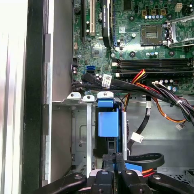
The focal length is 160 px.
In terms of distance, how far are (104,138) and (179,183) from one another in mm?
88

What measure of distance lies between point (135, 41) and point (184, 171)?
0.267 m

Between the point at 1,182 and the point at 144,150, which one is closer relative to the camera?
the point at 144,150

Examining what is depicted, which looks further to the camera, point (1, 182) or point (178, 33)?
point (1, 182)

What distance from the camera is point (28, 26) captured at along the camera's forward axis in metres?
0.172

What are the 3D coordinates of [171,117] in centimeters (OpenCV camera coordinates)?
(14.6, 4.1, 30.5)

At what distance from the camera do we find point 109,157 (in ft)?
0.479

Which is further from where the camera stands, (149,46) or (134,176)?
(149,46)

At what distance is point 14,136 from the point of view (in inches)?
13.69

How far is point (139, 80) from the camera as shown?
27.0 centimetres

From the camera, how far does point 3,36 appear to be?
0.372m

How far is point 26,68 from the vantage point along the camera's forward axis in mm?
168

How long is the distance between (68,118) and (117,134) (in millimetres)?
163

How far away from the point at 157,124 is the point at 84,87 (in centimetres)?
16.1

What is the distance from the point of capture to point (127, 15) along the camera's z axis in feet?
1.052

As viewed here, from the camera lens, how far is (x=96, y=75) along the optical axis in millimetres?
316

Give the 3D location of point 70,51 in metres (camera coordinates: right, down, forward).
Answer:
(-0.051, -0.088, 0.312)
